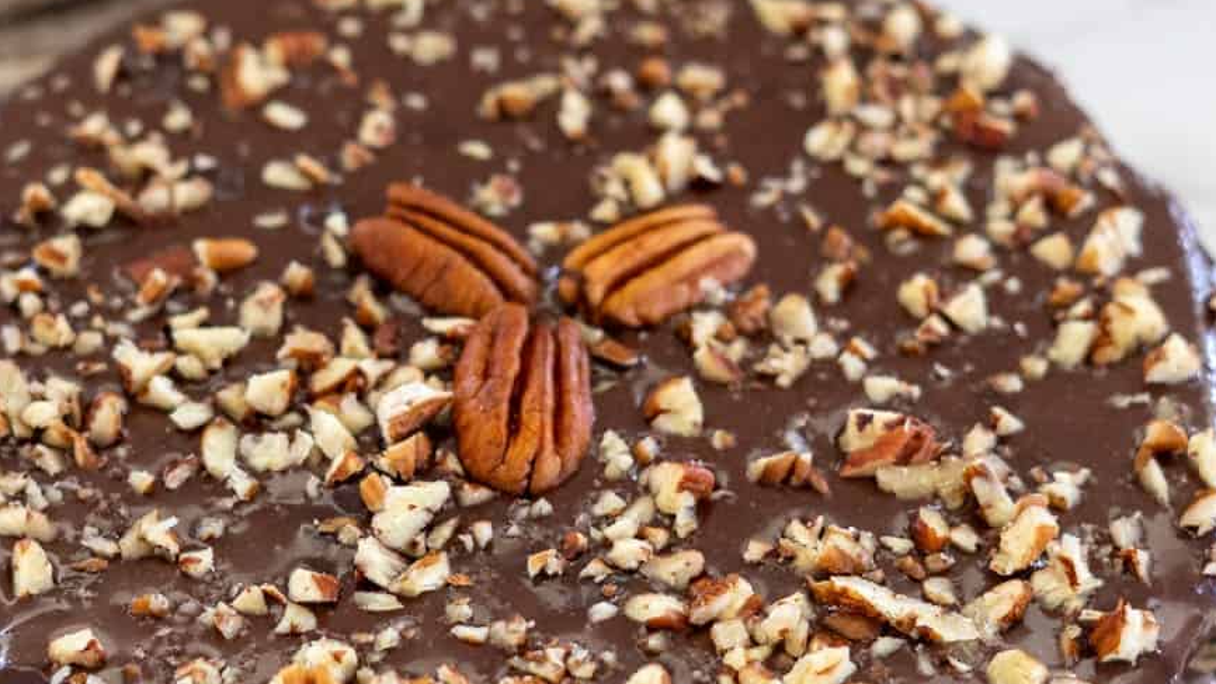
What's the actual width across the whole pecan half @ [523, 402]? Roughly is fine.

2 cm.

how far the chocolate pecan cake @ [555, 462] from the whole pecan half @ [523, 402]
Roughly is fine.

1 cm.

